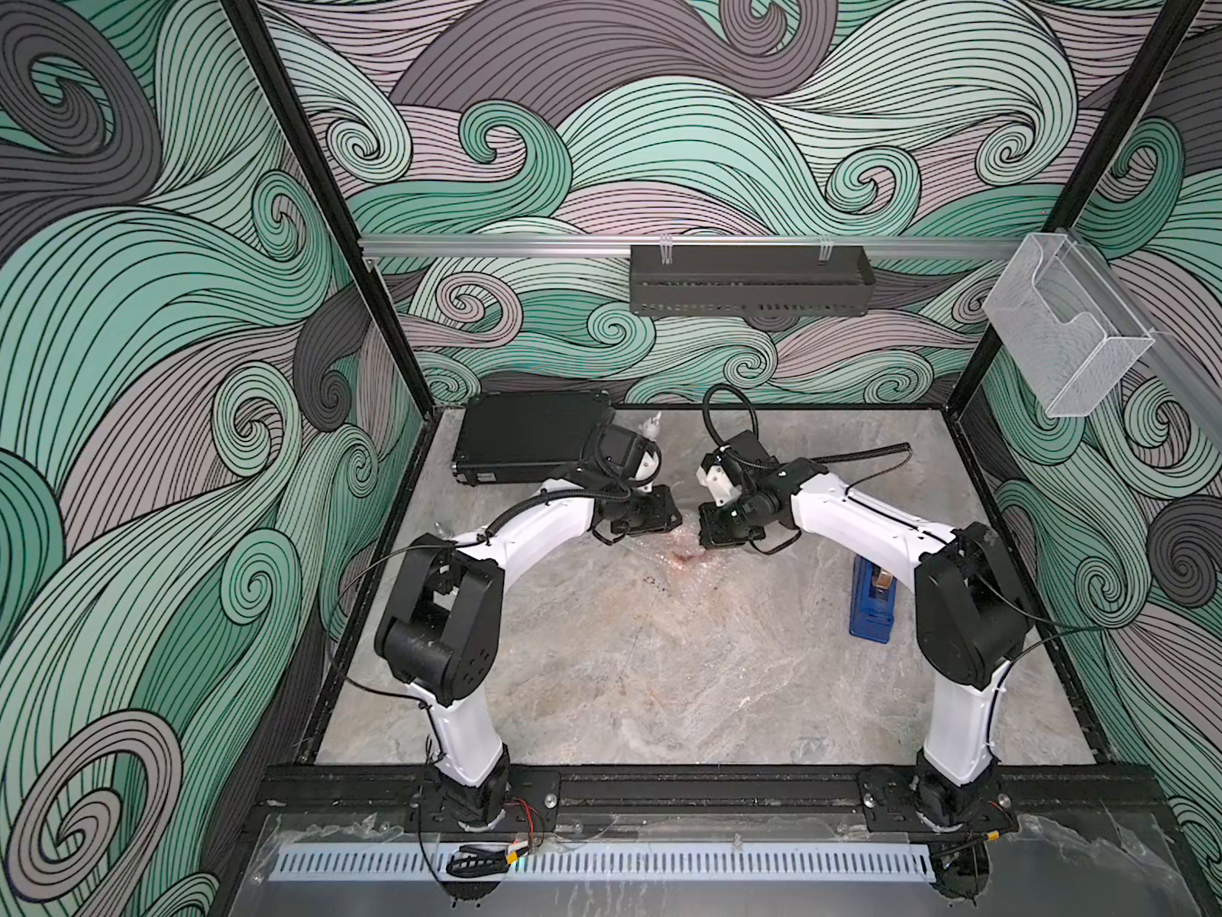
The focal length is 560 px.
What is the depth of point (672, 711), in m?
0.83
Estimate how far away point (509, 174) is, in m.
0.90
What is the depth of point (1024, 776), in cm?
77.7
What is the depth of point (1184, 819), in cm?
72.7
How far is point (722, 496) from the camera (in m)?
0.83
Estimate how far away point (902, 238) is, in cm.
97.4
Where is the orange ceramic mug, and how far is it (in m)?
(680, 556), 0.882 m
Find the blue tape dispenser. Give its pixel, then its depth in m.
(871, 615), 0.858 m
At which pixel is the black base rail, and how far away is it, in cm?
(292, 800), 76.1 cm
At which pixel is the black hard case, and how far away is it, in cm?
(511, 427), 113.4 cm
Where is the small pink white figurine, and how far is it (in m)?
(650, 428), 1.098 m
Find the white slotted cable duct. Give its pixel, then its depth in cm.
(290, 861), 70.9 cm
